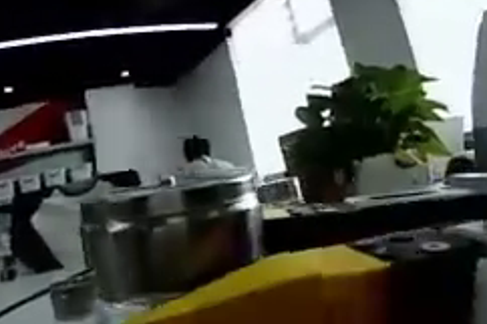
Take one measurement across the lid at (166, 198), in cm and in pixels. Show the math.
True size: about 3.7 cm
Opposite edges: (83, 211), (252, 186)
Apparent size = sqrt((252 - 83)^2 + (211 - 186)^2) = 171 px
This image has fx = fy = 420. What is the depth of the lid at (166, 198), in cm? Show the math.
Depth = focal length * true size / apparent size = 420 * 3.7 / 171 = 9.1 cm
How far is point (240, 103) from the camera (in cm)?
449.9
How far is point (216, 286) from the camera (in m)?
0.07
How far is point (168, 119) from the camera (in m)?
5.55
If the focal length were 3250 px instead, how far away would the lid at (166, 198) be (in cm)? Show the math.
Depth = focal length * true size / apparent size = 3250 * 3.7 / 171 = 70.3 cm
